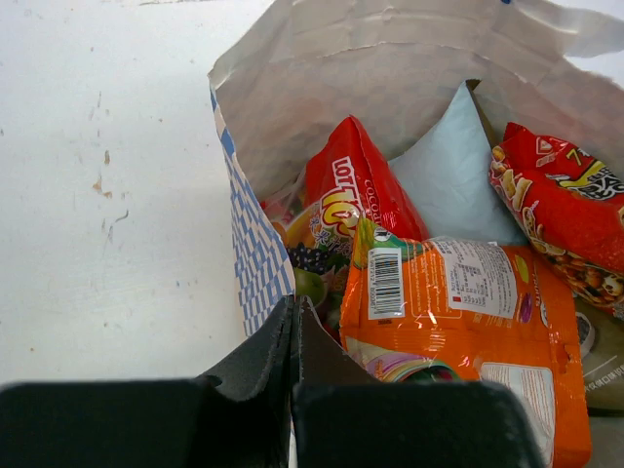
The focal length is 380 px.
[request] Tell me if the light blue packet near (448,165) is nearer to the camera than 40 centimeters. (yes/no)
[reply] yes
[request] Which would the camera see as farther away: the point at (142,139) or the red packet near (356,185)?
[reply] Probably the point at (142,139).
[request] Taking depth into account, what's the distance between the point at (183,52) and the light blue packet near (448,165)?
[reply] The distance is about 35.3 centimeters.
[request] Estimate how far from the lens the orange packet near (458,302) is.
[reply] Approximately 18.2 centimeters.
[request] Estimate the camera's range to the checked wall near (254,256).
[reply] That's 17.1 centimeters.
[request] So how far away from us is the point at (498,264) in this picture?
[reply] I'd say 20.3 centimeters.
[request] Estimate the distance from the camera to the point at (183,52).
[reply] That's 43.8 centimeters.
